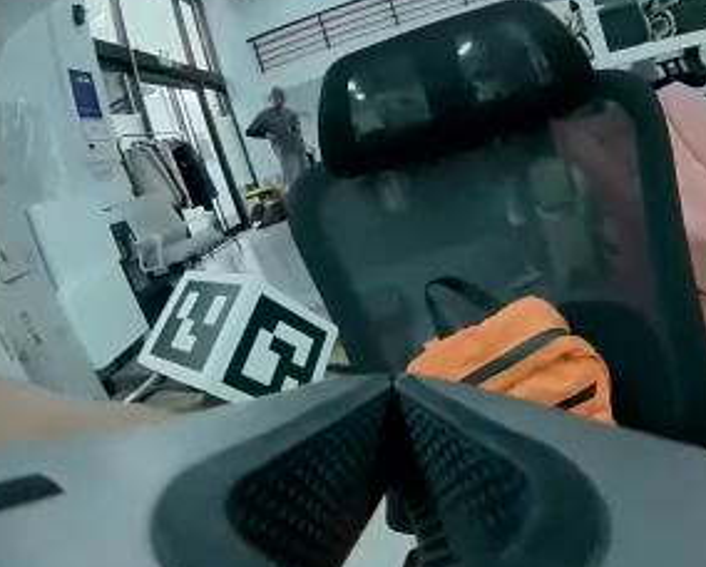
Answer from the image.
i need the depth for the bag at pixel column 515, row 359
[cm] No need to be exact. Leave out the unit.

36

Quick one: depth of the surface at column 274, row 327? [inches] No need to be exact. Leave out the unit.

8

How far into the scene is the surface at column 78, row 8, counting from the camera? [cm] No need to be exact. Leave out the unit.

249

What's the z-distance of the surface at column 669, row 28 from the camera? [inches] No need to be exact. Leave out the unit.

39

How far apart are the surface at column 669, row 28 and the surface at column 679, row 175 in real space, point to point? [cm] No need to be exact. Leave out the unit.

77

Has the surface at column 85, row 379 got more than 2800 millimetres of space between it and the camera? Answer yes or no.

No.

